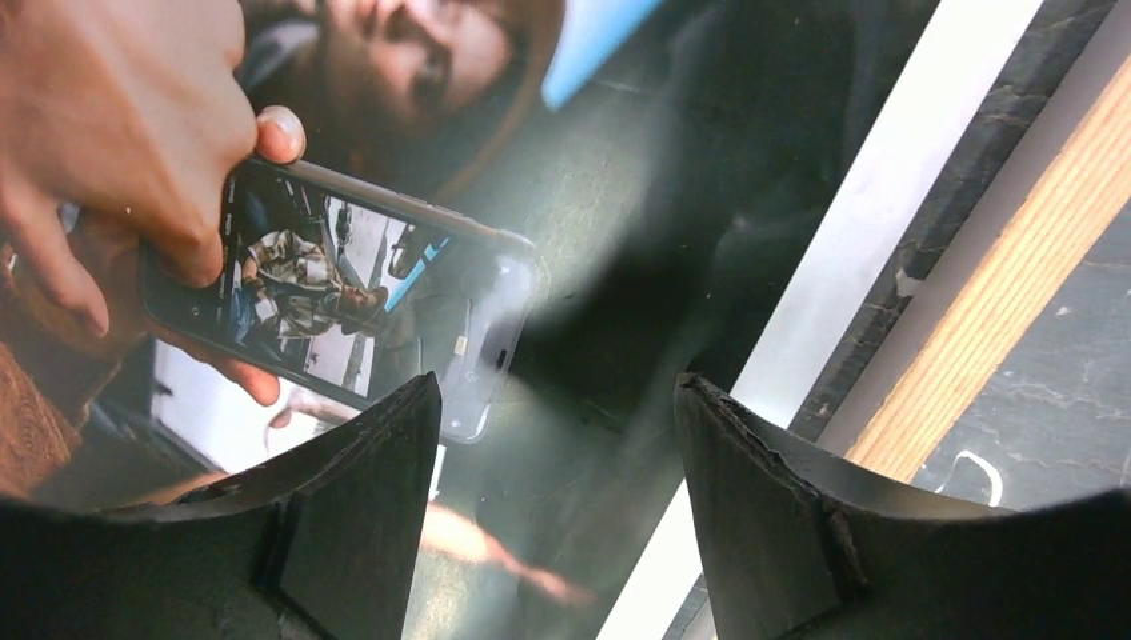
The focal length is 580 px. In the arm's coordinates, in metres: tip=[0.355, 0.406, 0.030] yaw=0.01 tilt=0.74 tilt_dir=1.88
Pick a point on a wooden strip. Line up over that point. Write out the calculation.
Wooden strip: at (1074, 203)
Where the gripper would land: (570, 371)
Error right in the picture ≈ 0.108 m
Error up in the picture ≈ 0.047 m
Picture right, in the arm's axes = (cos(yaw), sin(yaw)) = (cos(0.01), sin(0.01)) = (1.000, 0.010)
Picture up, in the arm's axes = (-sin(yaw), cos(yaw)) = (-0.010, 1.000)
Move = error right * picture right + error up * picture up = 0.108 * (1.000, 0.010) + 0.047 * (-0.010, 1.000) = (0.108, 0.048) m
New position = tip + move = (0.355, 0.406) + (0.108, 0.048) = (0.463, 0.454) m
Length of the move = sqrt(0.108^2 + 0.048^2) = 0.118 m
Lined up to begin with (within 0.02 m)? 0.118 >= 0.02, so no
